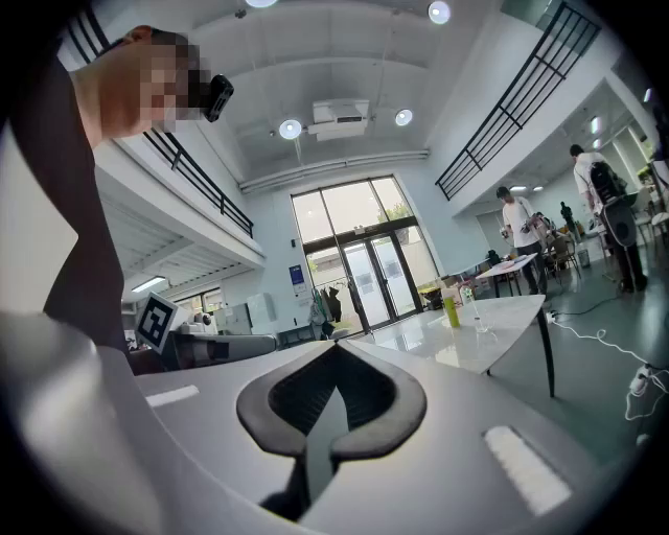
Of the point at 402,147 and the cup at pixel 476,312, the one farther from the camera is the point at 402,147.
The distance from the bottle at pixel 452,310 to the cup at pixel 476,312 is 0.23 meters.
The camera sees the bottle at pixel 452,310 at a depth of 0.76 meters.
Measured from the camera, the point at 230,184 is 3.16 meters away.
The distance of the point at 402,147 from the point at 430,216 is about 2.74 meters.
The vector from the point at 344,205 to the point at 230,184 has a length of 3.09 meters.
